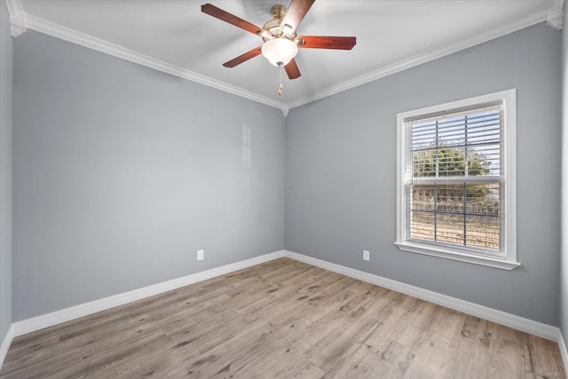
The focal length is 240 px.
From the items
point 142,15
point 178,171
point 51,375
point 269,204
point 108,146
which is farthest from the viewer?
point 269,204

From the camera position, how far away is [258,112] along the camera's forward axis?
377 centimetres

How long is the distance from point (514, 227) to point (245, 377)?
2437 millimetres

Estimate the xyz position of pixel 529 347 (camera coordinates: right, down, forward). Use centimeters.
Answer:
(185, 119, 184)

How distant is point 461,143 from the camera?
2.44 m

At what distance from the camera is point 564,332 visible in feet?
5.68

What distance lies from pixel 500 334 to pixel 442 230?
0.95 meters

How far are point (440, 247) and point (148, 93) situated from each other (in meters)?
3.54

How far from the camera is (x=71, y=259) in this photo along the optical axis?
2240mm

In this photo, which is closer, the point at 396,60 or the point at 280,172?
the point at 396,60

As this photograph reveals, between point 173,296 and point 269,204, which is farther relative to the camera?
point 269,204

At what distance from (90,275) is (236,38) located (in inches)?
105

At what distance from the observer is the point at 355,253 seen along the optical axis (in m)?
3.21

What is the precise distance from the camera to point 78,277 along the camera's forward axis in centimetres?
228

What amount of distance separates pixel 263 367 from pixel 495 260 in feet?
7.07

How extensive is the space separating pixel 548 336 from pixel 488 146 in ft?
5.31

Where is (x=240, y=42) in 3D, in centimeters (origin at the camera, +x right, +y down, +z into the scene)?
(-43, -143, 238)

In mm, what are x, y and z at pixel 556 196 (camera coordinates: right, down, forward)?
(2130, 56, 1913)

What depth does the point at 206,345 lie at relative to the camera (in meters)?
1.88

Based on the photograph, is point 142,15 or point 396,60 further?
point 396,60

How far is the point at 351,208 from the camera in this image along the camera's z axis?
326 cm

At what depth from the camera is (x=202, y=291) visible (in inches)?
110

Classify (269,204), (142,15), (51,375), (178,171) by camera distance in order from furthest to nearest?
(269,204)
(178,171)
(142,15)
(51,375)
